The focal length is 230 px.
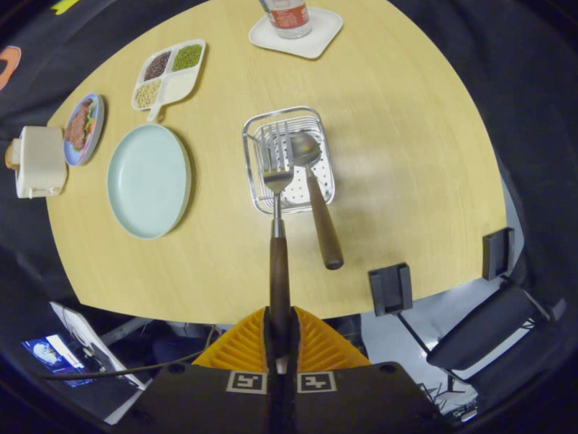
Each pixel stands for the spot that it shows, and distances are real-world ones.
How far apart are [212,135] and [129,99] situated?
27.1 centimetres

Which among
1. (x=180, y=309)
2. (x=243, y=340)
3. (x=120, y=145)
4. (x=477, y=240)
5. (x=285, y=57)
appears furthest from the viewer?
(x=180, y=309)

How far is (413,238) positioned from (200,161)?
1.065 ft

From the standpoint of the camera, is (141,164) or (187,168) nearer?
(187,168)

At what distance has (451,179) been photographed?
251mm

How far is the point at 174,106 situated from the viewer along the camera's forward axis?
0.32 metres

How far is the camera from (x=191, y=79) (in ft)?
0.96

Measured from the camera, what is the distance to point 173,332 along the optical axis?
4.522 ft

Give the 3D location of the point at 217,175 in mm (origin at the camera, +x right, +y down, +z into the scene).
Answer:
(-103, -67, 318)

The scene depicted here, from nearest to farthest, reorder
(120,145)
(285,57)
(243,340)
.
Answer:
(243,340) → (285,57) → (120,145)

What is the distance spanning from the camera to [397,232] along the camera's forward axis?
0.28 meters

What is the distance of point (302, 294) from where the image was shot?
1.030 ft

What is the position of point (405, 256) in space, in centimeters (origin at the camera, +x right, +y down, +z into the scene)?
(15.4, 6.2, 27.7)

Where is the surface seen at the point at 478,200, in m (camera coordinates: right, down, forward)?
(0.268, -0.023, 0.244)

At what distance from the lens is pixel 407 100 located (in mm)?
248

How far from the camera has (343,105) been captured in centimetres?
26.9

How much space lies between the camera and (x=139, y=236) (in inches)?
13.32

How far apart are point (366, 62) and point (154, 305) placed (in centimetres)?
63.0

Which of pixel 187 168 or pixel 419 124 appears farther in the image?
pixel 187 168

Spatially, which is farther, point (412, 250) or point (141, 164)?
point (141, 164)

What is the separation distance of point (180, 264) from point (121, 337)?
1.36m

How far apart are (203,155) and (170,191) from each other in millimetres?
85

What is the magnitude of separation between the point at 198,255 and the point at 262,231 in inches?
4.71
